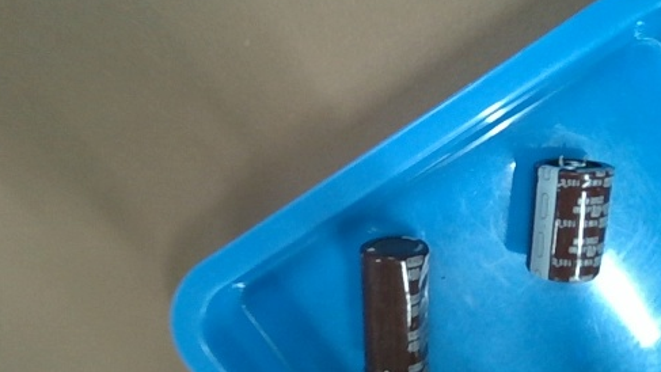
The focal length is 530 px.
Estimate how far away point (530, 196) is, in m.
0.231
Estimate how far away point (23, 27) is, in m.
0.222
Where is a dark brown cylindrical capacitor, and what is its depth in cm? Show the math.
Pixel: (392, 261)
Opposite edges: (364, 312), (426, 312)
Apparent span = 426 - 364 = 62 px
True span ≈ 2.6 cm
Depth = focal length · true span / apparent span = 530 · 2.6 / 62 = 22.2 cm
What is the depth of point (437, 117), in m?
0.196
